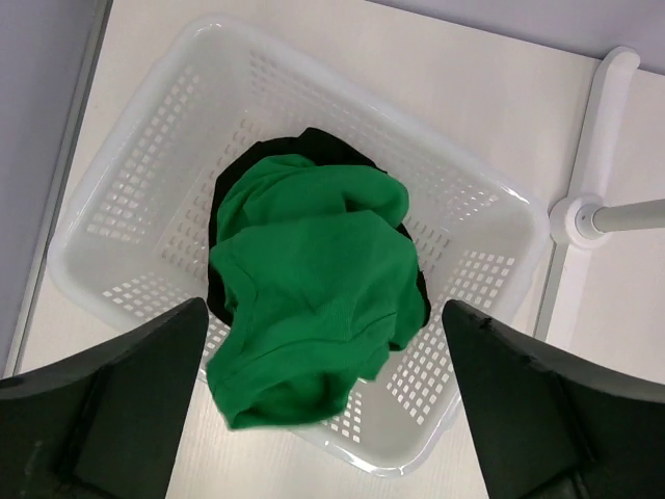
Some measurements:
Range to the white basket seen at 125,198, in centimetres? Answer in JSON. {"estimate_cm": 35.0}
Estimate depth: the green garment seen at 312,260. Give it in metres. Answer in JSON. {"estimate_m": 0.322}
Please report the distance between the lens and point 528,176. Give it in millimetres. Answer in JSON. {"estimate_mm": 438}
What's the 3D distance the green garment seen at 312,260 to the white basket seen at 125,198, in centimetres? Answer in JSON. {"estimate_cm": 17.5}
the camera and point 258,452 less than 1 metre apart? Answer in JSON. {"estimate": true}
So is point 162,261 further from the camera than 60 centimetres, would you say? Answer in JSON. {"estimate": false}
